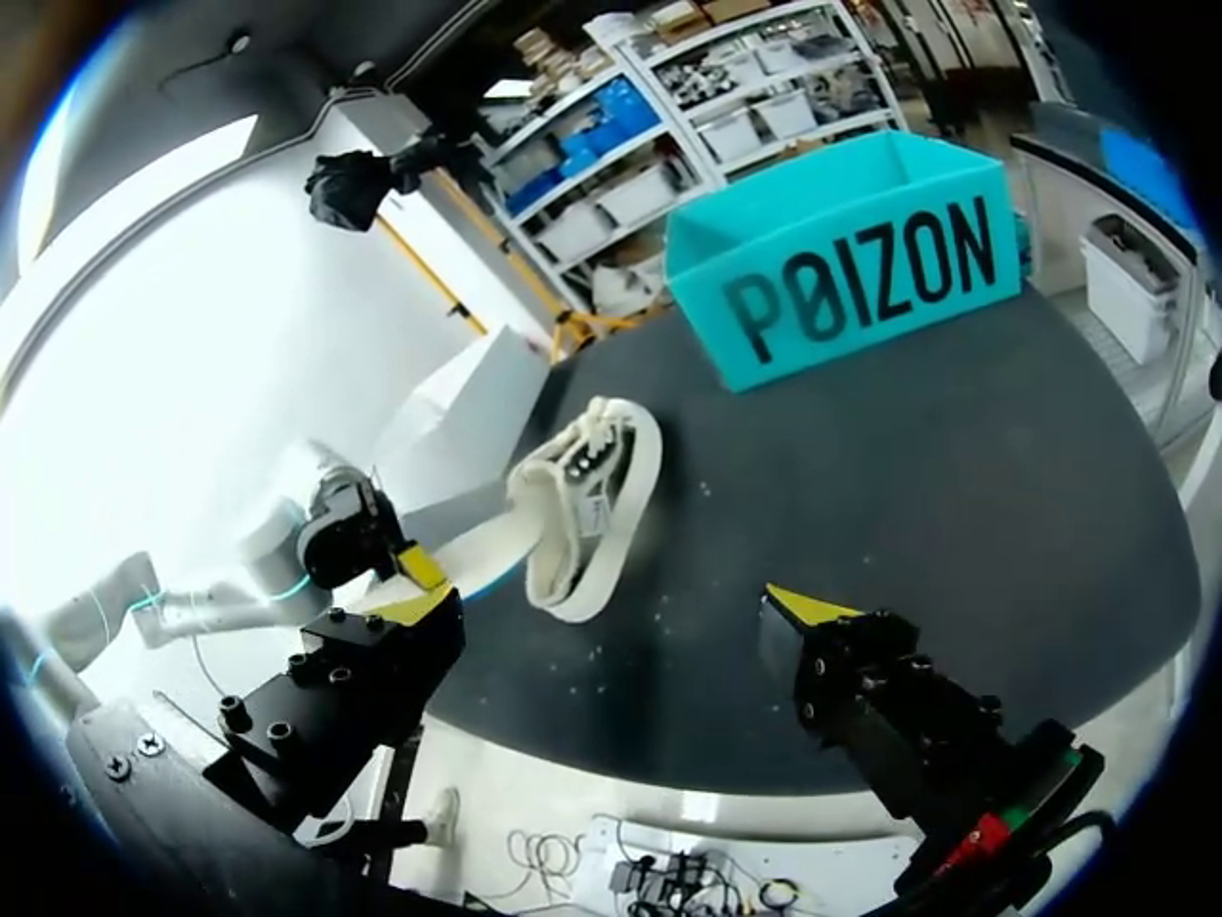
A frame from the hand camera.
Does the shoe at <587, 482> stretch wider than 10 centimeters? Yes.
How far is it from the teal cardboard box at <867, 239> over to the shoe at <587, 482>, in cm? About 35.1 centimeters.
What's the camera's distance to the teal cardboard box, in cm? About 27.5 centimeters.
